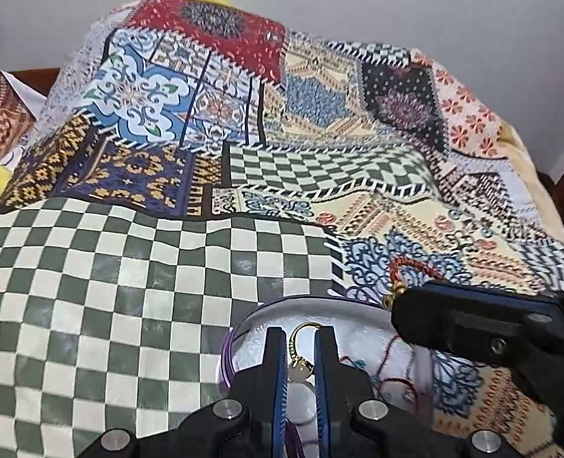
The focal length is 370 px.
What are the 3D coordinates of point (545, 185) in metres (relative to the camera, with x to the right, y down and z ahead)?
(1.598, -0.291, 1.794)

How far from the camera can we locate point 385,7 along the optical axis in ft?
3.730

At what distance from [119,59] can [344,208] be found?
29.2cm

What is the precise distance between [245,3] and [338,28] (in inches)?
13.94

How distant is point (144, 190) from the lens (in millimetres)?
232

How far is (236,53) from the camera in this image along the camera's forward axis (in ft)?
1.557

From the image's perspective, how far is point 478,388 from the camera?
164 mm

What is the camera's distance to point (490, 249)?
0.837ft

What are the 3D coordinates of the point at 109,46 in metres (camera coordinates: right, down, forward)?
(-0.208, -0.219, 0.362)

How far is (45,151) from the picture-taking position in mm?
251

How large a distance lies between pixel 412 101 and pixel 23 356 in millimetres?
633

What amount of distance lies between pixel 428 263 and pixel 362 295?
0.063m

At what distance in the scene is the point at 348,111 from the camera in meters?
0.533

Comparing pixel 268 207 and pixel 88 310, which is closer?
pixel 88 310

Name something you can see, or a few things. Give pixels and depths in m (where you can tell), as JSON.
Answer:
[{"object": "patchwork-printed bedspread", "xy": [159, 280], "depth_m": 0.175}, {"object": "red braided cord bracelet", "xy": [412, 274]}, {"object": "pale round stone", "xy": [300, 373], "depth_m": 0.145}]

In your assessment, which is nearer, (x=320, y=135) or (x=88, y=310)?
(x=88, y=310)

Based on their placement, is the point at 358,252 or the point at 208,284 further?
the point at 358,252

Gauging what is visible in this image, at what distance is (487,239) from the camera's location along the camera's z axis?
10.47 inches
